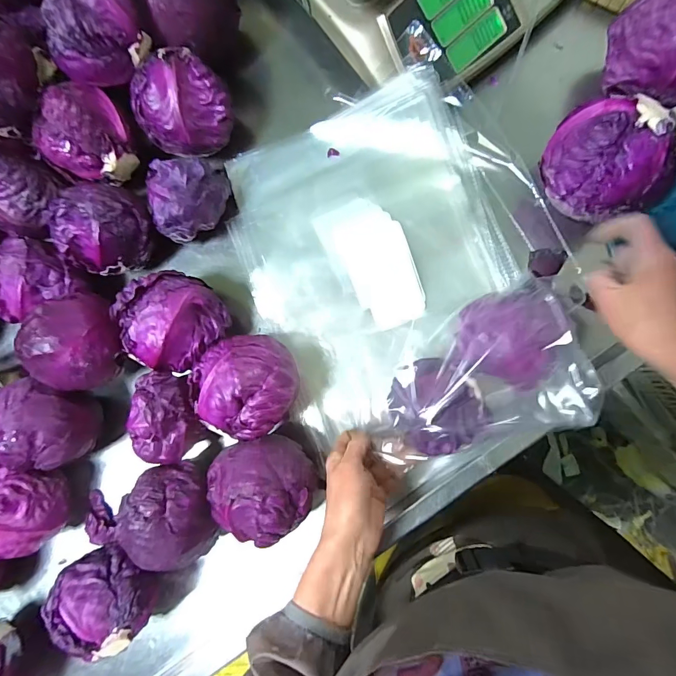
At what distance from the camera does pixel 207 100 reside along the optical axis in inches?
17.15

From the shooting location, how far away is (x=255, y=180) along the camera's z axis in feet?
1.59

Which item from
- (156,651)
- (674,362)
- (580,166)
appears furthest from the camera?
(156,651)

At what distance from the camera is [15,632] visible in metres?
0.45

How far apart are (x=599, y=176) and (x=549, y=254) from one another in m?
0.10

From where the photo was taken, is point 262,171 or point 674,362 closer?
point 674,362

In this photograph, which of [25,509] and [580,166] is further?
[25,509]

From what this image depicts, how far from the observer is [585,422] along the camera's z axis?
33.3 centimetres

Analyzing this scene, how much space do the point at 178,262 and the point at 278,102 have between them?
28.0 centimetres

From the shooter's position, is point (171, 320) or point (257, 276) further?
point (257, 276)

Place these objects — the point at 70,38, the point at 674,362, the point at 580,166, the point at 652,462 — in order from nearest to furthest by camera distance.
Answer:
the point at 674,362 < the point at 580,166 < the point at 70,38 < the point at 652,462

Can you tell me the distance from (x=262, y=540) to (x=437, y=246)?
356 millimetres

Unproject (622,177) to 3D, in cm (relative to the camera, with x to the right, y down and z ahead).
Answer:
(25.0, -14.1, 34.5)

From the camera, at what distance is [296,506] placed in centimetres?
37.9

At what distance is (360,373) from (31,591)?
19.83 inches

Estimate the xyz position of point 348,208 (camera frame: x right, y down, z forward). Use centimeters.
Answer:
(1.3, -15.0, 45.6)

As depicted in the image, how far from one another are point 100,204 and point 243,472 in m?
0.32

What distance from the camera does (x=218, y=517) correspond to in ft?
1.24

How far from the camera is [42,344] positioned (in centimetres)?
38.0

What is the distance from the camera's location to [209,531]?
1.300ft

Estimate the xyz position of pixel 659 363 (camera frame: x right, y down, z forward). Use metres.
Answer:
(0.246, 0.020, 0.300)

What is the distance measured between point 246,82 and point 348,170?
0.20 metres

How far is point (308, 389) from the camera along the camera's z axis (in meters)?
0.46
